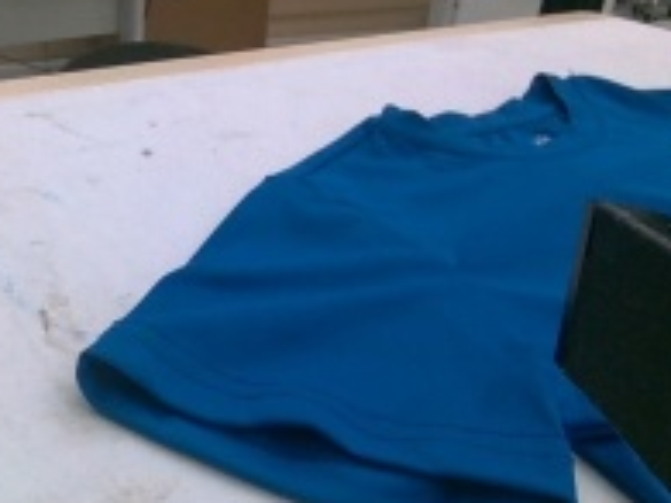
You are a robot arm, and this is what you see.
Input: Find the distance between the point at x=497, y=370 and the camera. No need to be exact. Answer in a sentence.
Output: It's roughly 222mm from the lens.
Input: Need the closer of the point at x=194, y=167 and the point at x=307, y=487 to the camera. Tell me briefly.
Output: The point at x=307, y=487, by the look of it.
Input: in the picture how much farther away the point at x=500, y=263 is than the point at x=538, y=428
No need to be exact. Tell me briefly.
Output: Close to 75mm.
